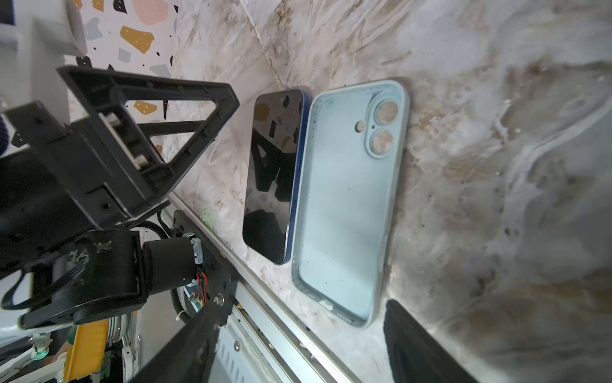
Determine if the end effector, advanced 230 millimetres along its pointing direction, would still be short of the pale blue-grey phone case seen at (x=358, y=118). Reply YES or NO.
NO.
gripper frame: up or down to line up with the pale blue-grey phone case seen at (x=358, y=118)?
You'd move up.
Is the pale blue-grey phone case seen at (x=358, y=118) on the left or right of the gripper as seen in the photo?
That's right.
